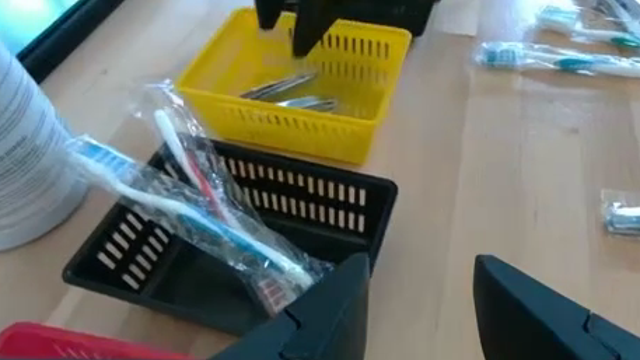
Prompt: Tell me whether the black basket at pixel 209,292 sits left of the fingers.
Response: Yes

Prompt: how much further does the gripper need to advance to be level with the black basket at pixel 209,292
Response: 0.149 metres from the fingertips.

